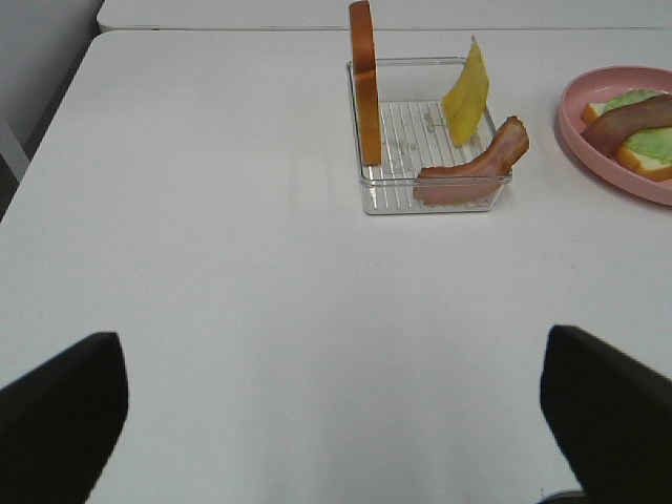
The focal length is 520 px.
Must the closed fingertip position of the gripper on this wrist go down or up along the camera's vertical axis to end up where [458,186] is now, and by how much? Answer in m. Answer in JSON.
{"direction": "up", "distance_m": 0.070}

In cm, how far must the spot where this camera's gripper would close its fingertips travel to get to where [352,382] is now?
26.8

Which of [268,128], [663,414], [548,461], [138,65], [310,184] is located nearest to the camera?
[663,414]

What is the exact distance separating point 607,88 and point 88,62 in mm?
612

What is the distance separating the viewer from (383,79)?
58.9 centimetres

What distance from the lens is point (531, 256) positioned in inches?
17.91

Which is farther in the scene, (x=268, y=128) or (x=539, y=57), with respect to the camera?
(x=539, y=57)

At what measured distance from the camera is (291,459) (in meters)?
0.342

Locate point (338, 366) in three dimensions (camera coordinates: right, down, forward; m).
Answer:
(0.003, 0.102, 0.384)

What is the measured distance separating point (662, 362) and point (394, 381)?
20.3 cm

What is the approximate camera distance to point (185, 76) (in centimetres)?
62.1

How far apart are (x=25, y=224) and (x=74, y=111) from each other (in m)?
0.163

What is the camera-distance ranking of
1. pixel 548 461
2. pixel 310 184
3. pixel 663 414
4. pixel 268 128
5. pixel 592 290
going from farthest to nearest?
pixel 268 128
pixel 310 184
pixel 592 290
pixel 548 461
pixel 663 414

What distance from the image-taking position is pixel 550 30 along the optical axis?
0.703 meters

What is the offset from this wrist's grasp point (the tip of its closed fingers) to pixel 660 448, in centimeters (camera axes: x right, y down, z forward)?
(5.2, 0.3, -3.8)

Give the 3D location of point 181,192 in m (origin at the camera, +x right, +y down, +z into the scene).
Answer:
(-0.146, -0.035, 0.498)

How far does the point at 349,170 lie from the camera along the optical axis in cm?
52.3

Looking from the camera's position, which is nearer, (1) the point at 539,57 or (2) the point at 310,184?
(2) the point at 310,184

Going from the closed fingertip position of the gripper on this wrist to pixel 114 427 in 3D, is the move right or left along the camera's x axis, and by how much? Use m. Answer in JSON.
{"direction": "left", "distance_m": 0.048}

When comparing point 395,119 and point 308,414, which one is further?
point 395,119

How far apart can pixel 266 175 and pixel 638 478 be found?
453 mm

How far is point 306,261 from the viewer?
0.447 meters

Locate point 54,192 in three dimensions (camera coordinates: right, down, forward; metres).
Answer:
(-0.265, -0.035, 0.495)

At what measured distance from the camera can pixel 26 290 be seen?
0.424 metres

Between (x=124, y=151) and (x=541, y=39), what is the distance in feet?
1.769

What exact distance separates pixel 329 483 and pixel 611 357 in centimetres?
27.6

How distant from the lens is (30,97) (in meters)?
0.608
